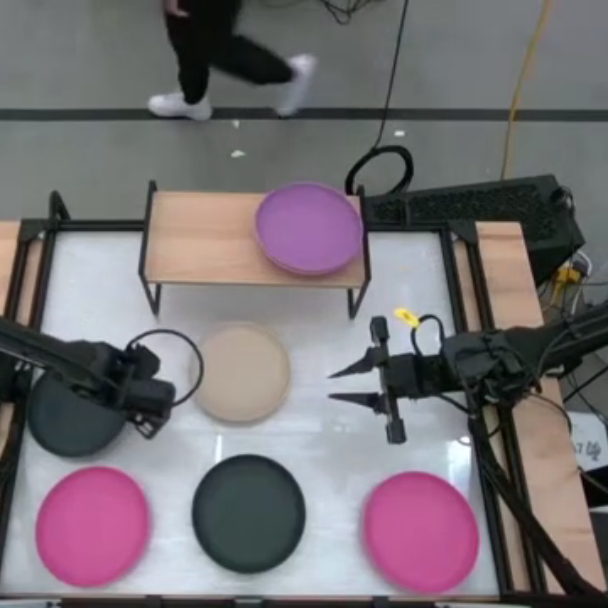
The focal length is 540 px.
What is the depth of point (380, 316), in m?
0.773
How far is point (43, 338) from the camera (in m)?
0.708
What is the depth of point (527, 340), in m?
0.737
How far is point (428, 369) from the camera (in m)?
0.745
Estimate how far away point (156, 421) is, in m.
0.881
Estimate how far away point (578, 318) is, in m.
0.728
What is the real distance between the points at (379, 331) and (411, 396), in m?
0.110
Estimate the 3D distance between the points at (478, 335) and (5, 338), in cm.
60.0
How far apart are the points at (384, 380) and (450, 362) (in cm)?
11.8
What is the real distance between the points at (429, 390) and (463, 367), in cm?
9.1
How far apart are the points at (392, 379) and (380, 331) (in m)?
0.087
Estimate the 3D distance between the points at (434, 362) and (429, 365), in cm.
0.9
